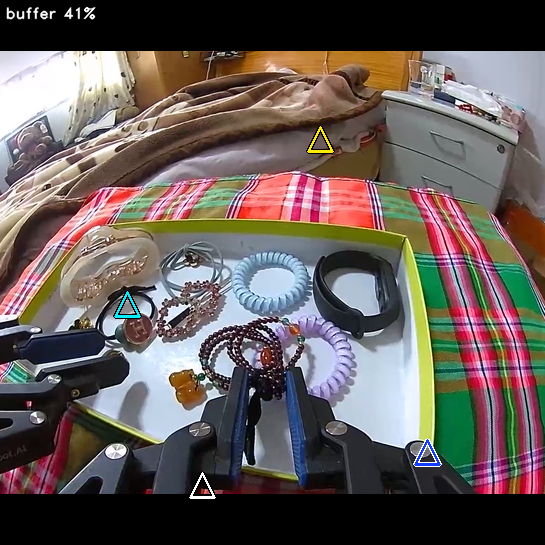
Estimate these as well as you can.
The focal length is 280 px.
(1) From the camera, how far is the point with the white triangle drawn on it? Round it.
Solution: 2 inches.
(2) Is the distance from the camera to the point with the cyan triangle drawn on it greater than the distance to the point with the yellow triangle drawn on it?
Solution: No.
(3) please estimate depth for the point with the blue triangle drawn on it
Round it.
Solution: 2 inches.
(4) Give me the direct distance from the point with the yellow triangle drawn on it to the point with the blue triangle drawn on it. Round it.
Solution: 27 inches.
